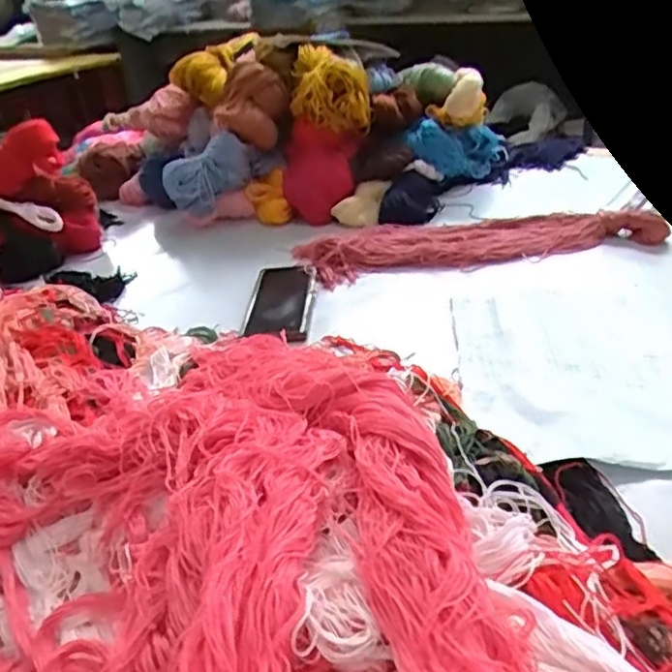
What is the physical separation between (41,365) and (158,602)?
1.077 ft

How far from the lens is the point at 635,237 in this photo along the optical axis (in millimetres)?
824

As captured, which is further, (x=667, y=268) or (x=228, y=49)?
(x=228, y=49)

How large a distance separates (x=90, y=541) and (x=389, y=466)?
0.700 feet

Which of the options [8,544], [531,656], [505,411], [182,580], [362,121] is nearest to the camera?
[531,656]

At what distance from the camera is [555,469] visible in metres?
0.480

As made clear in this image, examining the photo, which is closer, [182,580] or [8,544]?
[182,580]

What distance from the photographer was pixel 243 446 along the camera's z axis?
41.8 cm

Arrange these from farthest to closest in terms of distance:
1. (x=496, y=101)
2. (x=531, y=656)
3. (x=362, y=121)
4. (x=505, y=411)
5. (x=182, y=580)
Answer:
(x=496, y=101) → (x=362, y=121) → (x=505, y=411) → (x=182, y=580) → (x=531, y=656)

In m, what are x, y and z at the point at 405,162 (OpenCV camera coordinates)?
(0.107, -0.269, 1.000)

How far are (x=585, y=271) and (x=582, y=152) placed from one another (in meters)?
0.446

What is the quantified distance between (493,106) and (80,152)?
6.252ft

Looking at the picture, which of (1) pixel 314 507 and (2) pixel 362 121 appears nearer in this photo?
(1) pixel 314 507

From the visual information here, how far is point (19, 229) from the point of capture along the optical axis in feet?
2.937

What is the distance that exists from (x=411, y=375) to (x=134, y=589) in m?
0.273

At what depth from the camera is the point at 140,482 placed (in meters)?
0.442

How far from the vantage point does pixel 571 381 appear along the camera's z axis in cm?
57.2

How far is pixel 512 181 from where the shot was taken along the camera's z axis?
3.444 ft

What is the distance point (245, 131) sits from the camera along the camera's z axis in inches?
37.46

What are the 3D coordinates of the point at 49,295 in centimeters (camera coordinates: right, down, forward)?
(-32.7, -4.6, 73.9)

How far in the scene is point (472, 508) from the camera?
412 mm

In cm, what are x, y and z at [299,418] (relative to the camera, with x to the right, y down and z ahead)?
(-2.6, 6.0, 46.5)

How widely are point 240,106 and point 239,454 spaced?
2.236 feet
